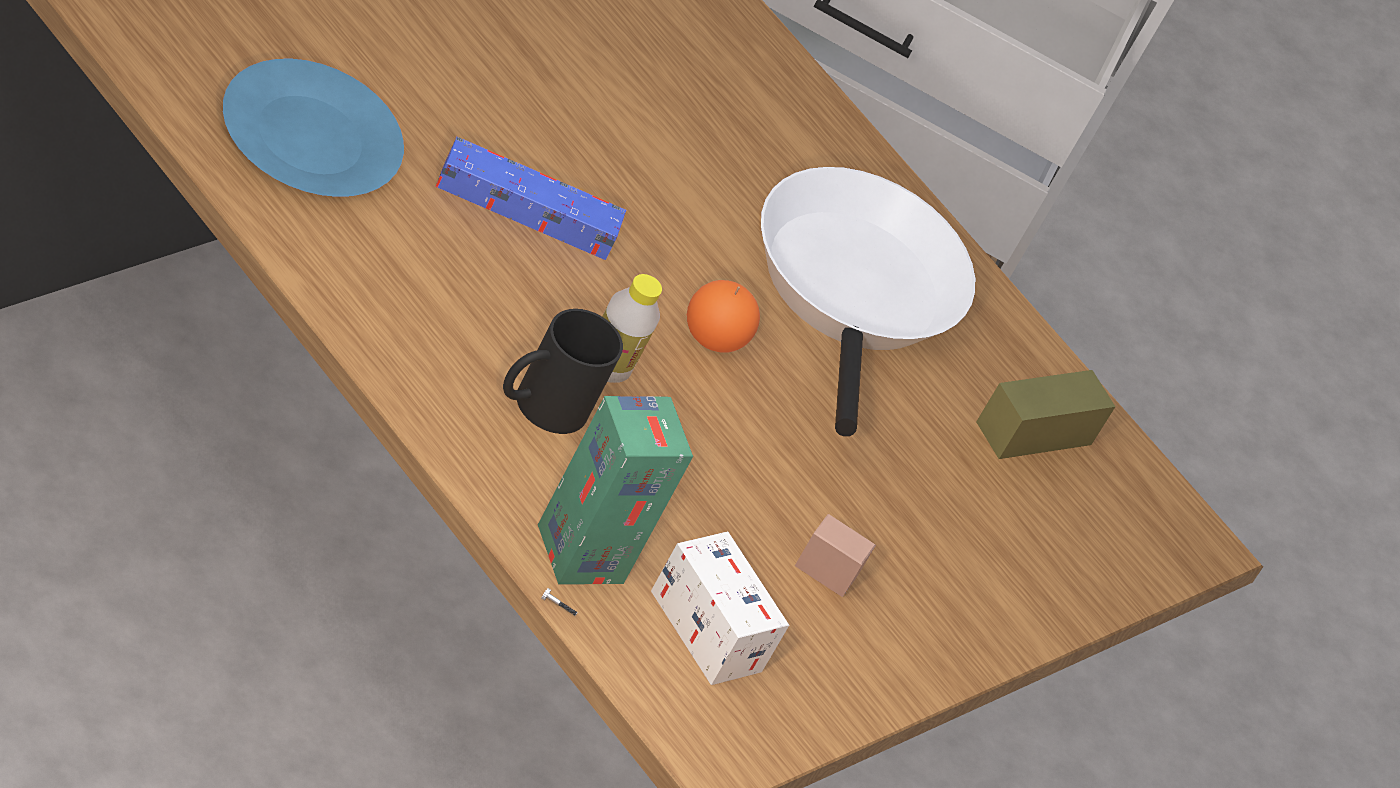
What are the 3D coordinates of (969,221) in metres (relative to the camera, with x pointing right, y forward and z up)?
(0.324, 5.854, 0.207)

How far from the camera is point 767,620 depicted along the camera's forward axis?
460.1cm

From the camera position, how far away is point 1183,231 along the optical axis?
6.770 metres

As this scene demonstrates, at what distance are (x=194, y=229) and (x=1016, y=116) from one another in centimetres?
103.6

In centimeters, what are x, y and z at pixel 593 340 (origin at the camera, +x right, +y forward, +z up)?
(-10.4, 477.5, 5.2)

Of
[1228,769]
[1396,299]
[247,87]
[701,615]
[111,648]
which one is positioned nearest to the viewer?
[701,615]

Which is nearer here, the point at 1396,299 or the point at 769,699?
the point at 769,699

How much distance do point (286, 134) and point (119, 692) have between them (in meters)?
0.898

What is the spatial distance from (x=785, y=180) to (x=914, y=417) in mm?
297

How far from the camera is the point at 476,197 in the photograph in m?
4.943

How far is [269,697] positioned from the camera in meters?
5.609

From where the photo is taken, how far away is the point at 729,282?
4912mm

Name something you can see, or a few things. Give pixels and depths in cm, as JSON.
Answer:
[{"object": "box", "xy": [531, 198], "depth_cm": 493.1}, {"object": "block", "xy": [1045, 414], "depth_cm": 495.5}]

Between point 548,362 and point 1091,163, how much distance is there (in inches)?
86.84

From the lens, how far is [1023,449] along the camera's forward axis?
498.5 cm

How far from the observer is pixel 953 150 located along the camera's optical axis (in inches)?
228.26

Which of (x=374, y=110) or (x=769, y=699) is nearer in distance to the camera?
(x=769, y=699)

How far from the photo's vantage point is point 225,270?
604.4cm
